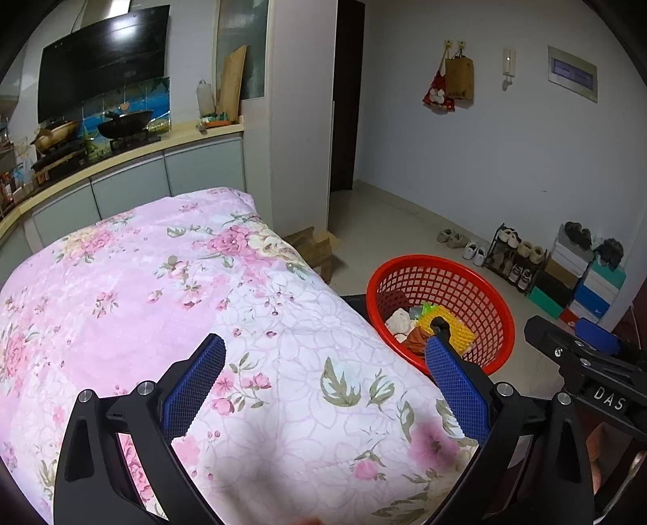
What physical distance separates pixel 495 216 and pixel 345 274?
1231 mm

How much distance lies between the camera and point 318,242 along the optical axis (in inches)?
46.90

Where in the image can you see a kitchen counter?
[116, 160]

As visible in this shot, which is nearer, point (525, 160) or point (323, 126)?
point (323, 126)

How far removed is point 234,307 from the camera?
9.32 inches

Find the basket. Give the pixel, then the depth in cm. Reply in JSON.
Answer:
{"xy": [485, 299], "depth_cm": 31.1}

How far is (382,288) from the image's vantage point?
338 millimetres

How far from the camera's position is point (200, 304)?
236 millimetres

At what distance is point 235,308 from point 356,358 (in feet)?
0.414

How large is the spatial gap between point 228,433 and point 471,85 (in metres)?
2.013

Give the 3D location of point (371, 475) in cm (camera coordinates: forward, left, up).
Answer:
(12.0, -3.2, -13.6)

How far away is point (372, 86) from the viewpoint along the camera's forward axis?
178.8cm

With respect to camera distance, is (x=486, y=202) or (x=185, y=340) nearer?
(x=185, y=340)

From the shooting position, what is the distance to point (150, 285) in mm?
252

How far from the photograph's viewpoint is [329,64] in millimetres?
794

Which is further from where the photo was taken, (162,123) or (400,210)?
(400,210)

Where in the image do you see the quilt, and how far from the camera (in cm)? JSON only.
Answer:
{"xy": [162, 283], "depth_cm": 25.6}

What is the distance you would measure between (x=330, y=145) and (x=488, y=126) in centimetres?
120.9

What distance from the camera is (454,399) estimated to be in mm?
71

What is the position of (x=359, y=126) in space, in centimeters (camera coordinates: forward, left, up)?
(212.9, -35.1, 138.1)
